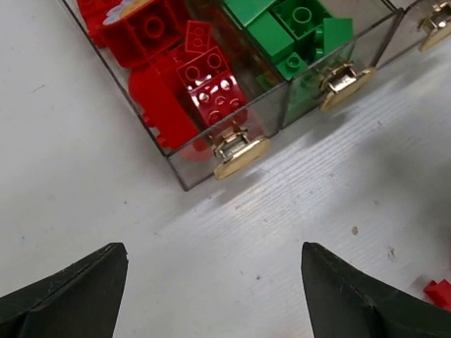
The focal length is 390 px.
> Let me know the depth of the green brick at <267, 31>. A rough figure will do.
The green brick at <267, 31> sits about 25 centimetres away.
